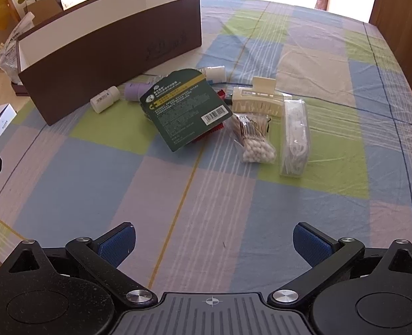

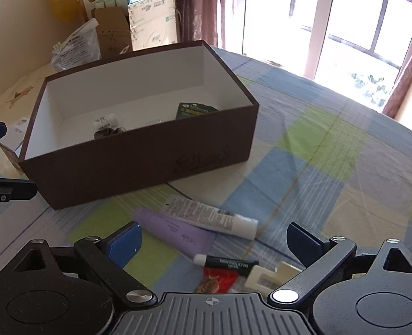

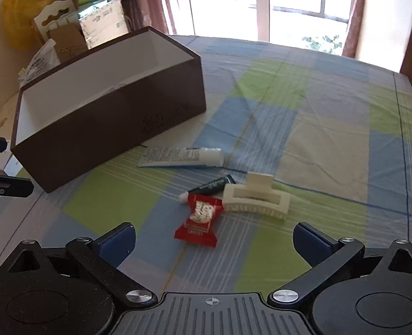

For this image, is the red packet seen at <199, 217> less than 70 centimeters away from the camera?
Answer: Yes
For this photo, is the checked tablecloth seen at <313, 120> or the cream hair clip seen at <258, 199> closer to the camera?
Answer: cream hair clip
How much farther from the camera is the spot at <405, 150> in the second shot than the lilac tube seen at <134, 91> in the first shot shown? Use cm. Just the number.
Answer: 6.5
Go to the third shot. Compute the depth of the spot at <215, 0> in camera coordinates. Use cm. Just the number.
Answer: 166.3
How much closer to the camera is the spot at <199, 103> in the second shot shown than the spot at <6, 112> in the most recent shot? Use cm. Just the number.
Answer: 67.6
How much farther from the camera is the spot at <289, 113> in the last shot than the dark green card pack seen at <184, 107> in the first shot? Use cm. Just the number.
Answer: 12.9
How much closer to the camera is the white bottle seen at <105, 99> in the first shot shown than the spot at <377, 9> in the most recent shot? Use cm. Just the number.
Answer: 33.3
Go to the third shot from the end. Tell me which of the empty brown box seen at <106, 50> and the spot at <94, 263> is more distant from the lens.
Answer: empty brown box seen at <106, 50>
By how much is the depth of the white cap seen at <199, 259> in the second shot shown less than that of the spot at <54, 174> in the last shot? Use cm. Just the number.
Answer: 7.3
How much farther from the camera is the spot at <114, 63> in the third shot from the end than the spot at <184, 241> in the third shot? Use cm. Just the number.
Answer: 7.0
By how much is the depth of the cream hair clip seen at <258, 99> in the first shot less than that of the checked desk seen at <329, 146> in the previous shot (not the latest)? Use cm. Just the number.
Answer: 10.4
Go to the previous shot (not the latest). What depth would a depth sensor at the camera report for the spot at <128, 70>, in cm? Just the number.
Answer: 47.0
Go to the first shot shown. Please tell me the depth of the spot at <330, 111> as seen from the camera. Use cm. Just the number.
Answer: 35.2
